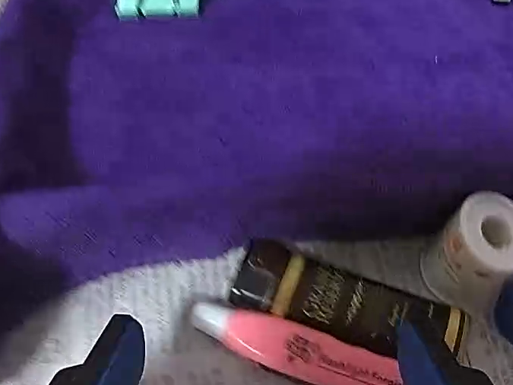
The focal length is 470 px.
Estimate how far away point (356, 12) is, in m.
0.23
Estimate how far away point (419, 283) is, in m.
0.16
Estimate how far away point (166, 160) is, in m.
0.17
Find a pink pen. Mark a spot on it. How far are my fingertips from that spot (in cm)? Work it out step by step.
Where the fingertips would meet: pixel (270, 325), depth: about 13.1 cm
Pink pen: pixel (289, 348), depth: about 13.2 cm
Forward = object depth - fingertip depth = 13.2 - 13.1 = 0.1 cm
Right of the fingertips: about 0.5 cm
Down from the fingertips: about 0.8 cm
Total distance = sqrt(forward^2 + right^2 + down^2) = sqrt(0.1^2 + 0.5^2 + 0.8^2) = 0.9 cm
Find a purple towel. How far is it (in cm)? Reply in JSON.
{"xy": [348, 87], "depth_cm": 19.6}
